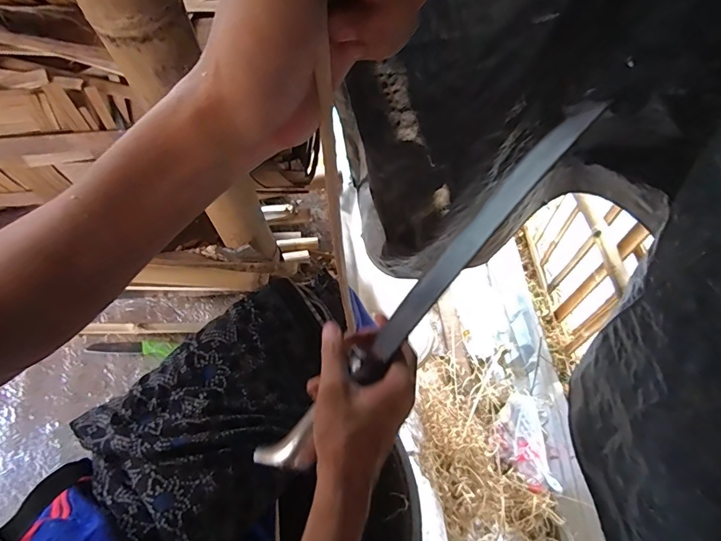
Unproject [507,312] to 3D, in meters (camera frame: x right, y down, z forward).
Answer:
(0.439, 0.126, 1.233)

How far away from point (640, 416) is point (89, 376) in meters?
0.768

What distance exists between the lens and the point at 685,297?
0.443 m

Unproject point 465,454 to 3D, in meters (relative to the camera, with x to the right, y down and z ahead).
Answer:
(0.258, 0.450, 1.016)

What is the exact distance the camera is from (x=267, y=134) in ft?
0.564

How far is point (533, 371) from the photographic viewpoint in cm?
114.8

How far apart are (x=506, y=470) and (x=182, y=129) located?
1.109 meters

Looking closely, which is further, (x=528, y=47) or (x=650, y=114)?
(x=650, y=114)

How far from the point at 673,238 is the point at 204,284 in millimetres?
633

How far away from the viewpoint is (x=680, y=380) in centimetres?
46.3

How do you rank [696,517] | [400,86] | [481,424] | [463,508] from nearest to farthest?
[696,517], [400,86], [463,508], [481,424]

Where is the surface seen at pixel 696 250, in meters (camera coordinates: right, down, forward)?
(0.342, -0.021, 0.422)

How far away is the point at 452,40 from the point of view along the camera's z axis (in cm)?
52.1

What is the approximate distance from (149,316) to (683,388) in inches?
29.20

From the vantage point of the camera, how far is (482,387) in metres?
1.137

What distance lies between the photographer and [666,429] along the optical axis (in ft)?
1.604

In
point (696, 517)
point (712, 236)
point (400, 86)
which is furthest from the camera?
point (400, 86)

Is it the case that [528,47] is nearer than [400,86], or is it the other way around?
[528,47]

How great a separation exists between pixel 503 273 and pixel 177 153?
129.1cm

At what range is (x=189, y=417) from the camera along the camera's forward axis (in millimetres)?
461

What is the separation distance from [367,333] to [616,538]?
538 millimetres

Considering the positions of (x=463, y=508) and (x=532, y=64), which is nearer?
(x=532, y=64)

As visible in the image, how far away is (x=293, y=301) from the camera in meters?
0.578
